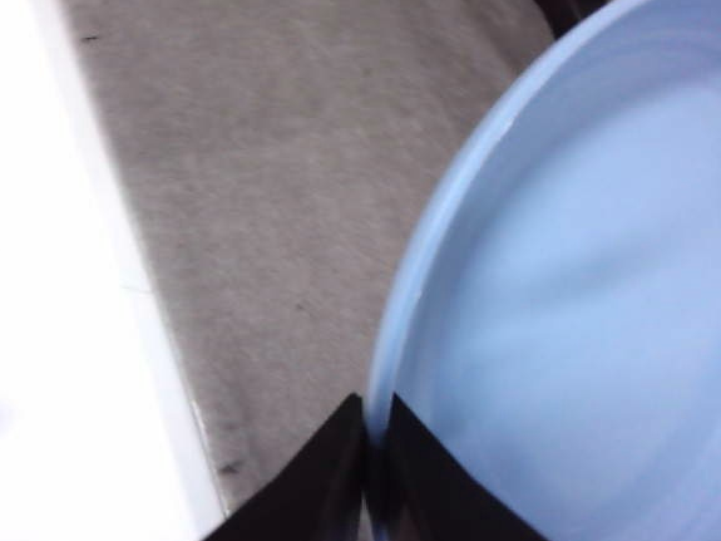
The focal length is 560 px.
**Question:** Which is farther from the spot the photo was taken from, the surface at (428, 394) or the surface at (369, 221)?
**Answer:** The surface at (369, 221).

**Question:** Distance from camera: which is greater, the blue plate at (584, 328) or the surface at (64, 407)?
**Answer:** The surface at (64, 407).

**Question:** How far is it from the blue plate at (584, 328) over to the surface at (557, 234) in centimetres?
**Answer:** Around 3.0cm.

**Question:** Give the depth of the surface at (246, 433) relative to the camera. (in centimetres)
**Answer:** Around 26.3cm.

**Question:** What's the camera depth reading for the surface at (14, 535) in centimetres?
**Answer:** Around 23.2cm.

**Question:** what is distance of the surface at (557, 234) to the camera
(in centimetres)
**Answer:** Around 14.0cm.

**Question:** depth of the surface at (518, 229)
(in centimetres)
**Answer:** Around 13.5cm.

